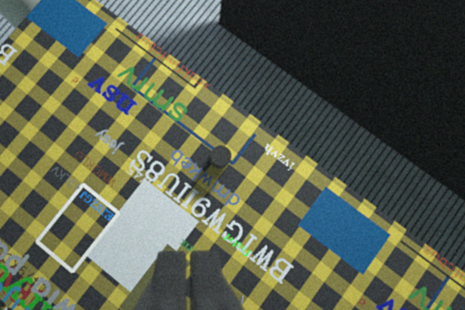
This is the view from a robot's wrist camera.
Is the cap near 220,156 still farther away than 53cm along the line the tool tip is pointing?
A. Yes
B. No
B
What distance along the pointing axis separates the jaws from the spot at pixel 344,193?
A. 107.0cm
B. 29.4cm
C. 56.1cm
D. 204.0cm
B
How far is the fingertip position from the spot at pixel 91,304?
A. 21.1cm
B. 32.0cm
B
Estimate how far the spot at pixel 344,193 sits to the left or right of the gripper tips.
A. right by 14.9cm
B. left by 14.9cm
A
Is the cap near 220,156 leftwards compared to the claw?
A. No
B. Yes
A
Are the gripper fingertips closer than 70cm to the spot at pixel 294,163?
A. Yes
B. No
A
